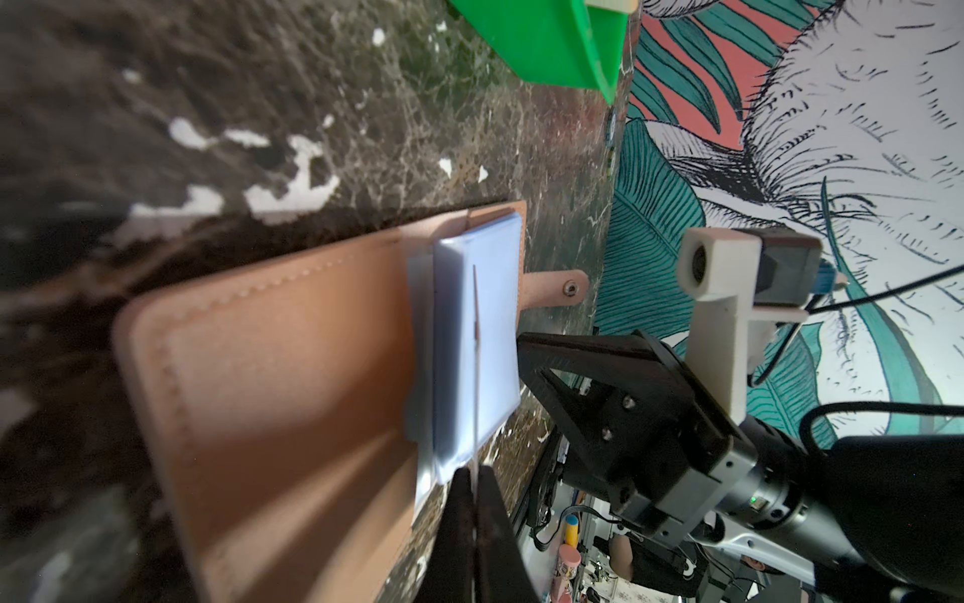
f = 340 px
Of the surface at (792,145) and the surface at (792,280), the surface at (792,280) is lower.
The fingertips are 3.3 cm off the table.
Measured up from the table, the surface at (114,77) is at 0.0 cm.
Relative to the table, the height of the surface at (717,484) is 11.0 cm.
